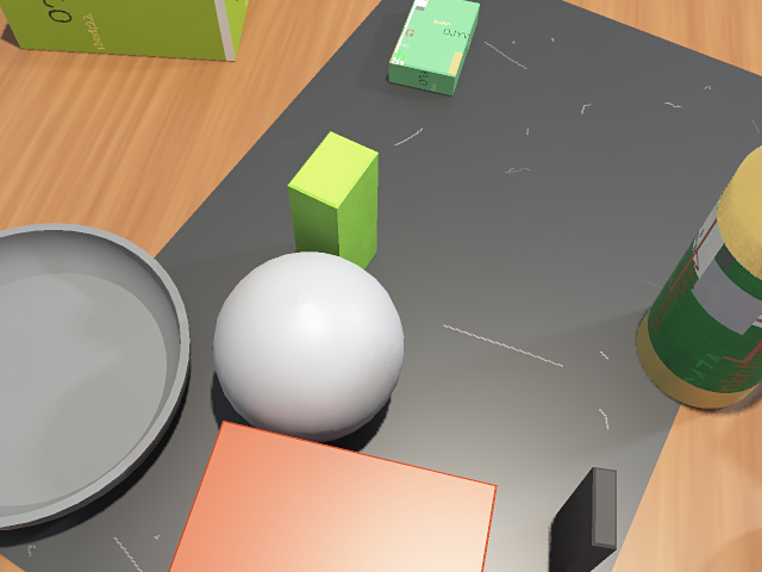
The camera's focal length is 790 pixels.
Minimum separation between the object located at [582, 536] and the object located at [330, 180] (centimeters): 11.7
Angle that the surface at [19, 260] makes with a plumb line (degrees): 35
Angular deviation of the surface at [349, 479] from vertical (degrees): 90
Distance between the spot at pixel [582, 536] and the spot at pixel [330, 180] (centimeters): 14.2
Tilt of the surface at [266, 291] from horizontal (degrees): 23
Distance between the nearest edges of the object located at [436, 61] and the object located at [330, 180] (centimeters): 9.4
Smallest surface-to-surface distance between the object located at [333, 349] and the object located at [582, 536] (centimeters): 6.8
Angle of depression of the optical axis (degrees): 59
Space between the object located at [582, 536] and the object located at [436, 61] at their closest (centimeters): 20.5
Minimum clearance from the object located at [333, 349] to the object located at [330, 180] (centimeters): 0.5
